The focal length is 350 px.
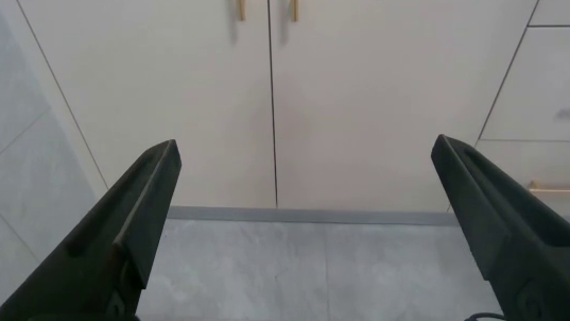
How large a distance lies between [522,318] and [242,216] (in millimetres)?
909

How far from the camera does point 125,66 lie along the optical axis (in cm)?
60.7

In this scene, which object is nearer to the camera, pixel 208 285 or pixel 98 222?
pixel 98 222

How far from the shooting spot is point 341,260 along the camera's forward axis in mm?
887

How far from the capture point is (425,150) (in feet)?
2.377

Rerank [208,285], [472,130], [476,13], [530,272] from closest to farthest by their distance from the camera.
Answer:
[530,272] < [476,13] < [472,130] < [208,285]

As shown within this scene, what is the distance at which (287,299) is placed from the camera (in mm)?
819

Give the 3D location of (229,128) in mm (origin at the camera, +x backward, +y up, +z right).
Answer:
(-694, 66, -113)

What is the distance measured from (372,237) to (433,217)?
179 millimetres

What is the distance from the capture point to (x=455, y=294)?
32.18 inches

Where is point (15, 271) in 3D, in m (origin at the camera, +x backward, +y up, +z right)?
(-0.592, -0.197, -0.478)

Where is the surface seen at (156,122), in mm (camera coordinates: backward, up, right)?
(-688, 76, -260)

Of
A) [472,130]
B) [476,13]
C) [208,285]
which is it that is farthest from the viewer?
[208,285]

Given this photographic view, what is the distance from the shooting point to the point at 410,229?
94.8 cm

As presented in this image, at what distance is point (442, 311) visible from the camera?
79.0 centimetres

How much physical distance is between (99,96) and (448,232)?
2.975 feet

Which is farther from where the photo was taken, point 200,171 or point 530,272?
point 200,171

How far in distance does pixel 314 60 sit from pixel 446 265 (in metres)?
0.631

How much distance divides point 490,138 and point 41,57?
865mm

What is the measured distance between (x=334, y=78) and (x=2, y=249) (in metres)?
0.639

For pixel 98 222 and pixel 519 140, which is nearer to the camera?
pixel 98 222

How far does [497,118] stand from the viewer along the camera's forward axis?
0.665 m

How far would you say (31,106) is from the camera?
616mm
